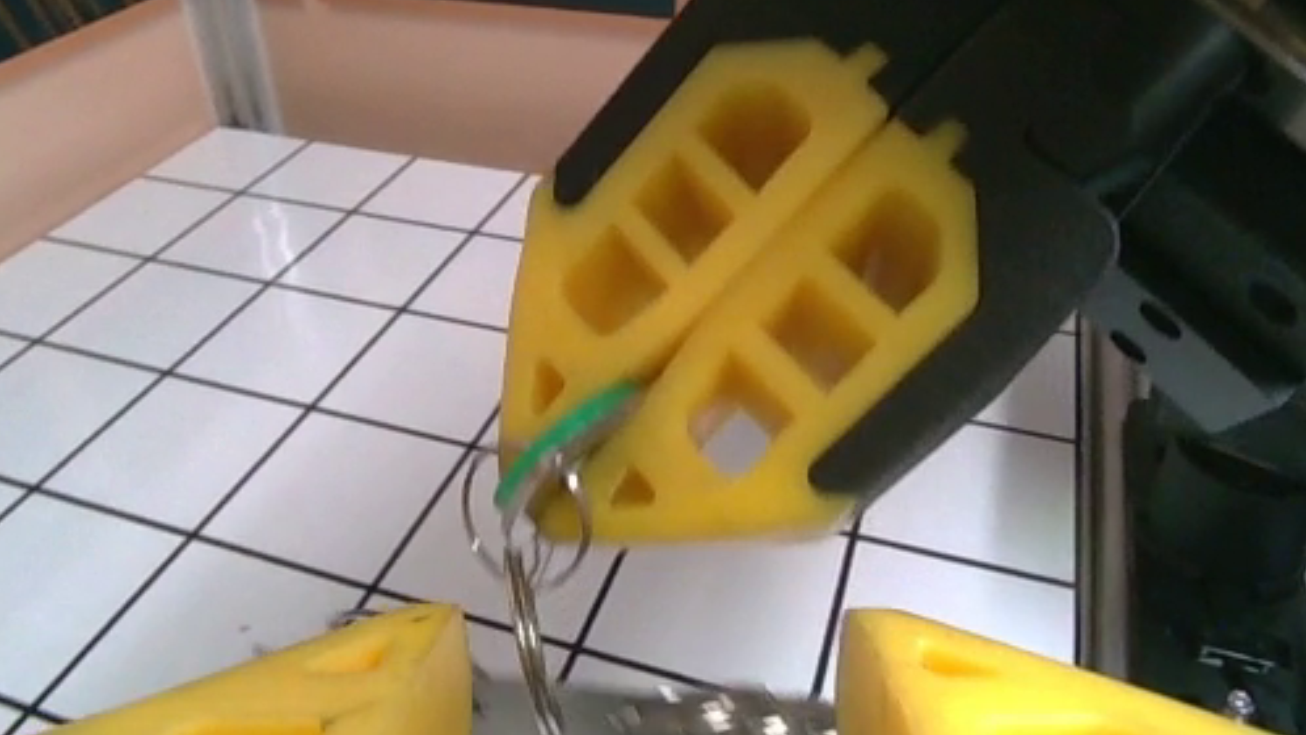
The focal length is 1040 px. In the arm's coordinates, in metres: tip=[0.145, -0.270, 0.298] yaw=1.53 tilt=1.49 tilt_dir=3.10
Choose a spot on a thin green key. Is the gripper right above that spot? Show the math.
Thin green key: pixel (578, 421)
Spot straight below the gripper: below the image
Error right in the image ≈ -0.008 m
Error up in the image ≈ 0.029 m
Image right, in the arm's axes = (cos(yaw), sin(yaw)) = (cos(1.53), sin(1.53)) = (0.041, 0.999)
Image up, in the arm's axes = (-sin(yaw), cos(yaw)) = (-0.999, 0.041)
Move = error right × image right + error up × image up = -0.008 × (0.041, 0.999) + 0.029 × (-0.999, 0.041) = (-0.029, -0.007) m
Target = tip + move = (0.145, -0.270) + (-0.029, -0.007) = (0.116, -0.277) m
Length of the move = √((-0.029)² + (-0.007)²) = 0.030 m
Lined up (within 0.02 m)? 0.030 ≥ 0.02, so no
